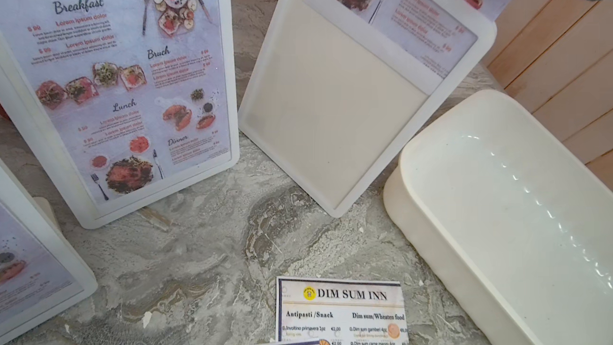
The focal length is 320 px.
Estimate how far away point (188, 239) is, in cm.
31.8
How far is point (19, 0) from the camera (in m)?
0.17
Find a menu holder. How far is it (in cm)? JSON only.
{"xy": [376, 40], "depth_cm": 25.5}
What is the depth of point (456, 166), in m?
0.43
